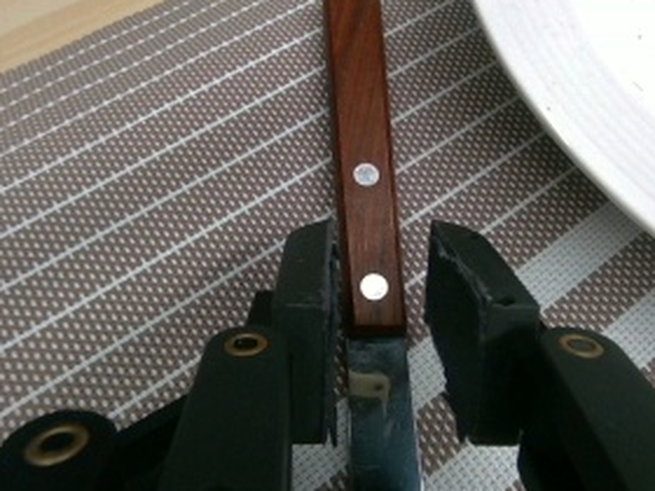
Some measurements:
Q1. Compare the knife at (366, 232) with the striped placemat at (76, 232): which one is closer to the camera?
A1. the knife

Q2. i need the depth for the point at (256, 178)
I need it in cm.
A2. 12.8 centimetres

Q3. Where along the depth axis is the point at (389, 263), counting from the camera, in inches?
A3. 3.8 inches

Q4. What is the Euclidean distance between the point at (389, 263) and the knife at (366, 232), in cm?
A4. 0.8 centimetres

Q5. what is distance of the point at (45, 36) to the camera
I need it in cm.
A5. 16.8 centimetres

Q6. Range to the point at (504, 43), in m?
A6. 0.100 metres

